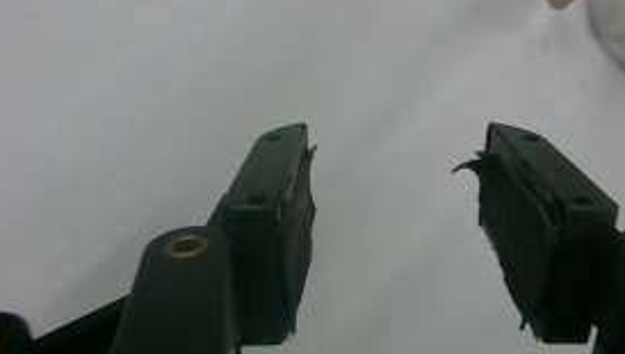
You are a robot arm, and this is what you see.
Between the spot at [448, 81] and the spot at [74, 263], the greater distance from the camera belongs to the spot at [448, 81].
The spot at [201, 170] lies at roughly 189 mm from the camera.
From the lens, the spot at [521, 334] is about 175 mm away.
The spot at [334, 247] appears at a camera distance of 182 mm.
Measured from the camera, the spot at [165, 197] is 185 mm away.
The spot at [473, 76] appears at a camera distance of 209 mm.
The spot at [521, 334] and the spot at [473, 76] are 108 mm apart.
